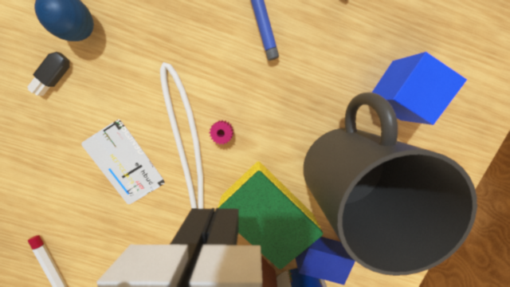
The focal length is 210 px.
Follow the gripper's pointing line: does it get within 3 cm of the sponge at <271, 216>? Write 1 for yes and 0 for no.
0

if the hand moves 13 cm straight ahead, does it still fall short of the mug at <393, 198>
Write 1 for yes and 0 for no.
0

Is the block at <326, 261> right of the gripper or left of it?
Right, as far as I can tell.

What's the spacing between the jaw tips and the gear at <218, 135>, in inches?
The gap is 4.4 in.

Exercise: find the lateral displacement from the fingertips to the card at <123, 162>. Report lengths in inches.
Looks like 4.9 in to the left.

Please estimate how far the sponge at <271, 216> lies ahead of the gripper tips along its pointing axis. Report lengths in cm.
8.3 cm or so.

